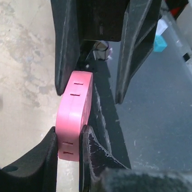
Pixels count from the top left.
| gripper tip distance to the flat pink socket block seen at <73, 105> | 0.03m. |
